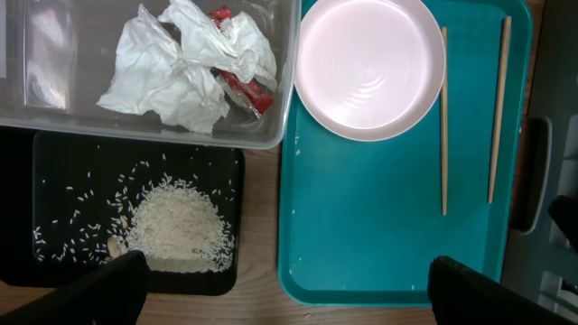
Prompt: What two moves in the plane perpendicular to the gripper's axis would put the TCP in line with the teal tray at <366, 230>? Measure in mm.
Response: right 102; down 182

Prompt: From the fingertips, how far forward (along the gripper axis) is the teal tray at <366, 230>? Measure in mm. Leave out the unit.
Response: 243

